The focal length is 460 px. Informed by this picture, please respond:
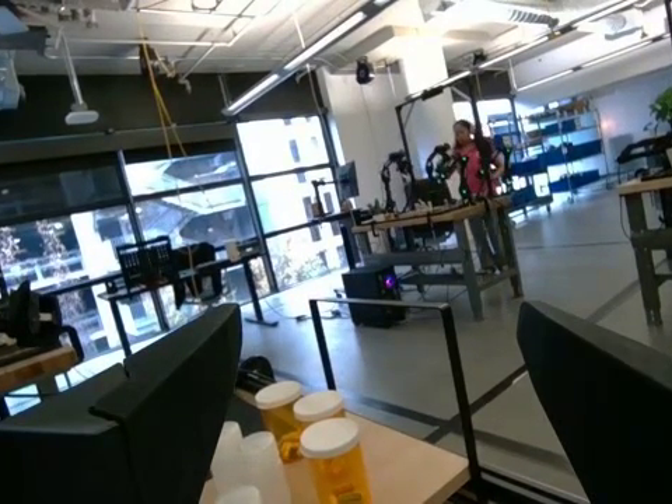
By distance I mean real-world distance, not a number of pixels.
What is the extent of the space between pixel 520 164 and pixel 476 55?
46.59 inches

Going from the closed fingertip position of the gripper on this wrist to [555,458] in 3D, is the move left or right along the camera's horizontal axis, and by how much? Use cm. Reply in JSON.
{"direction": "right", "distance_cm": 69.0}

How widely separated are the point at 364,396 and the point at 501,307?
1.323 meters

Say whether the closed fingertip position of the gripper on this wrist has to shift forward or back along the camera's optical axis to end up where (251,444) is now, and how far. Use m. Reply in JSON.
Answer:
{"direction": "forward", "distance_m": 0.253}

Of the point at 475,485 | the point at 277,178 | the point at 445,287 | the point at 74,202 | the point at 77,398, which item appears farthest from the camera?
the point at 277,178

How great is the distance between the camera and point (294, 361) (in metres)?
2.572

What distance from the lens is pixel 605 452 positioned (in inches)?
2.95

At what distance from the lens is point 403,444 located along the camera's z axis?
0.452 meters

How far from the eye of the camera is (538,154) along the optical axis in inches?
174.25

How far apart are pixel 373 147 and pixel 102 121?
2.555 meters

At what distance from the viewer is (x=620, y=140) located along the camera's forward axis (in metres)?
4.210

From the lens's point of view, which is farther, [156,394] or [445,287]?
[445,287]

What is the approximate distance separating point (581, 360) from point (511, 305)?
9.886 feet

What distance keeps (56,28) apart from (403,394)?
3406 mm

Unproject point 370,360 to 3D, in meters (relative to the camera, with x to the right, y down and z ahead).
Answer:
(0.180, 0.563, 2.364)

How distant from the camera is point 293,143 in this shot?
4.699 metres

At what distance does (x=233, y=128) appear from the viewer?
4.621 m

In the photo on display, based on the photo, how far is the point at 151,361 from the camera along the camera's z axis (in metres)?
0.076

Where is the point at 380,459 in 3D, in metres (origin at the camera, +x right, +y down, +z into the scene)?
(0.043, 0.201, 0.438)

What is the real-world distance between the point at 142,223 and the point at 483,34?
381.1 centimetres

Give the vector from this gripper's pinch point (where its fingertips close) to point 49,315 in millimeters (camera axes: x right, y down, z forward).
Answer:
(-372, 62, 466)

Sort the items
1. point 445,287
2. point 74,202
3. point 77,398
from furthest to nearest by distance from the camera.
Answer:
point 74,202 > point 445,287 > point 77,398

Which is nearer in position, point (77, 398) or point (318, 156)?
point (77, 398)

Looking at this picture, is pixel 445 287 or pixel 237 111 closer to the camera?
pixel 445 287

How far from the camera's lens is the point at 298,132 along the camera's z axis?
473.0 cm

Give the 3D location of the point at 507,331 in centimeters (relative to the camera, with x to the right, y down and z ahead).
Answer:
(95.1, 43.8, 249.3)

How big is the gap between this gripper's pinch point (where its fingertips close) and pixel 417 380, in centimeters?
202.5
